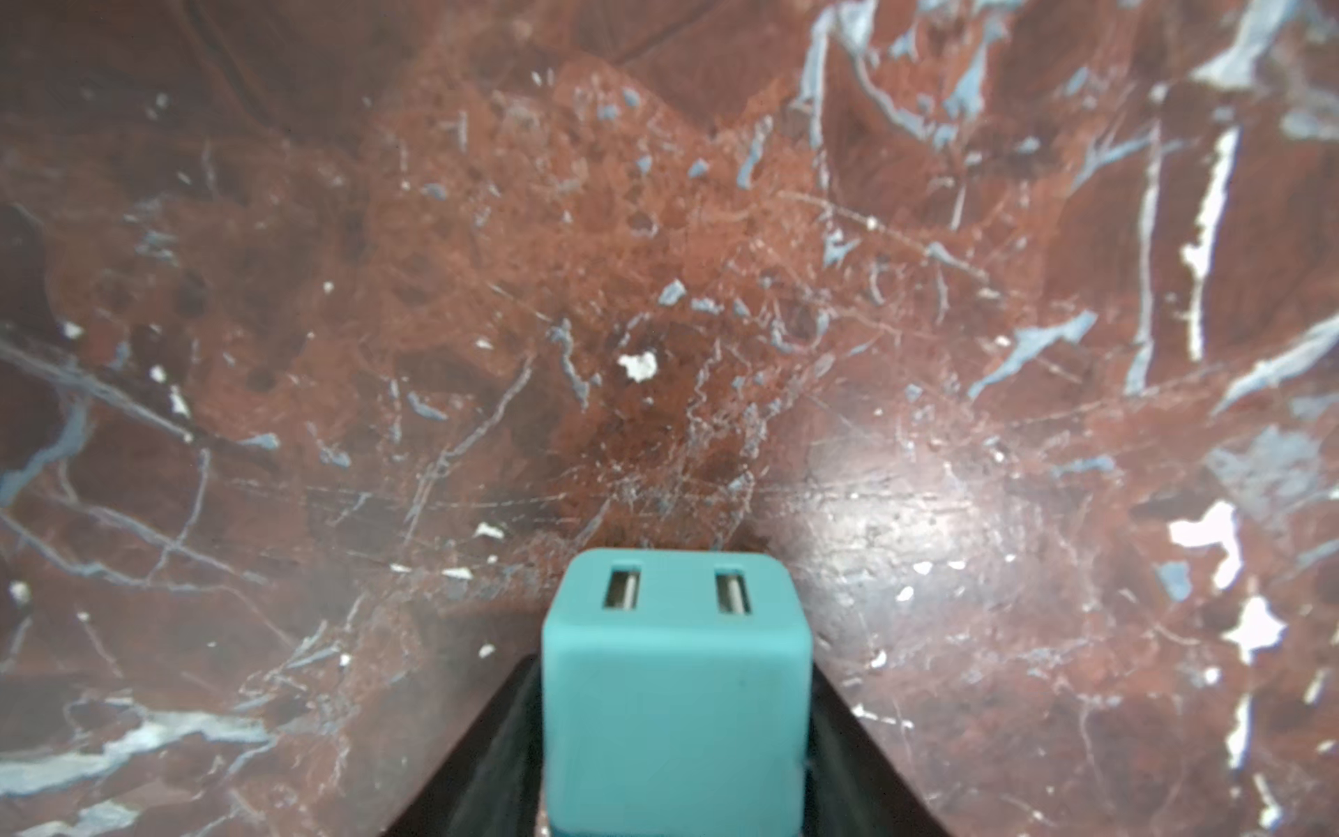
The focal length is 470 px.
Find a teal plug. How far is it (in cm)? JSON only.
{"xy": [676, 635], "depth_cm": 6.7}
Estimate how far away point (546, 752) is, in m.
0.070
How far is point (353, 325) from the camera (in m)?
0.082
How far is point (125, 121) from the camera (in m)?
0.075
